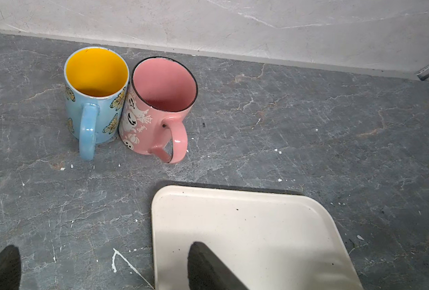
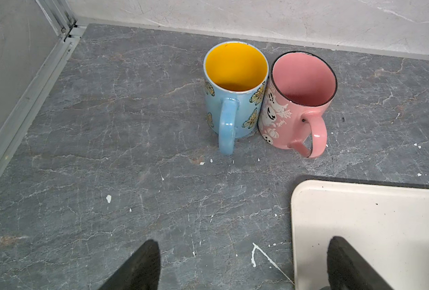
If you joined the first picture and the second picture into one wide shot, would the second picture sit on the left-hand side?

yes

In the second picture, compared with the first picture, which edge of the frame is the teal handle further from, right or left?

left

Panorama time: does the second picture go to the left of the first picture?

yes

